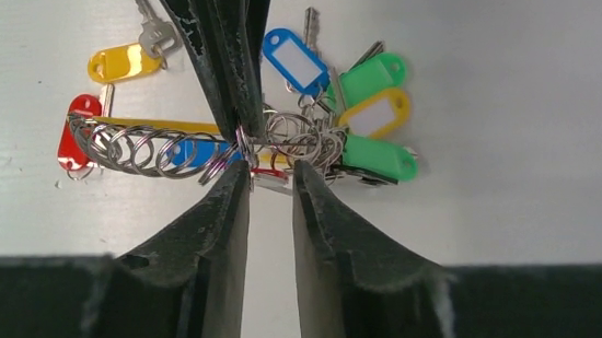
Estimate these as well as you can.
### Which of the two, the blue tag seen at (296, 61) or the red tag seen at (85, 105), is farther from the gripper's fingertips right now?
The red tag

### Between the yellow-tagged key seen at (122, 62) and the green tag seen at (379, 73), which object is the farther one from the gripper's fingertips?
The yellow-tagged key

